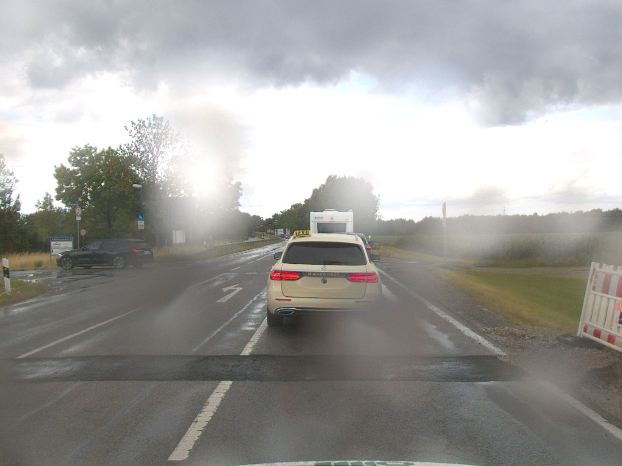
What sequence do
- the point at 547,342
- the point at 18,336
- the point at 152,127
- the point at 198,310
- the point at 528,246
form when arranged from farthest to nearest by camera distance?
1. the point at 152,127
2. the point at 528,246
3. the point at 198,310
4. the point at 18,336
5. the point at 547,342

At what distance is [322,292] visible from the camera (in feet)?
29.9

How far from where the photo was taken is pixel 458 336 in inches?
368

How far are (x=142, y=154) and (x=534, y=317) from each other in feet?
158

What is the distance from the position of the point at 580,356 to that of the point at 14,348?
24.5 feet

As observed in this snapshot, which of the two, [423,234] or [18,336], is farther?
[423,234]

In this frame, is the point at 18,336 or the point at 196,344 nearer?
the point at 196,344

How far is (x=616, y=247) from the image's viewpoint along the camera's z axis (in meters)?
38.7

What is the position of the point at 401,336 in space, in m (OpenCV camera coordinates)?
(1.35, 1.48, 9.31)

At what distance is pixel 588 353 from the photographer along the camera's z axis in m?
7.72

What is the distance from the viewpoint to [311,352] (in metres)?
8.17

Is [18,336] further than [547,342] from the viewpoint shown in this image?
Yes

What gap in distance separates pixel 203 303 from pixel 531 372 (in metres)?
8.53

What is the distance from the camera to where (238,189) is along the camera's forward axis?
74.0 meters

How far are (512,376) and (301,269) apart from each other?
11.6ft

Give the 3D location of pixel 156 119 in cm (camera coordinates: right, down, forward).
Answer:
(-1380, -974, 5674)

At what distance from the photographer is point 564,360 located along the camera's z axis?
24.0 feet

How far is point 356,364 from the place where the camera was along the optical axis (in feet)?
29.4

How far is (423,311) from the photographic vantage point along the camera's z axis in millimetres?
12210

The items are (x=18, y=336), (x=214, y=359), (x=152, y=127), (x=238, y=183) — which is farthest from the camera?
(x=238, y=183)

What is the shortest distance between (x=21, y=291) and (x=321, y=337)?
12438mm

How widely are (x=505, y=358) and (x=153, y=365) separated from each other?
425cm

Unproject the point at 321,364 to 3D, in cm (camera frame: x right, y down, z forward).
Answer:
(15, 180, 902)
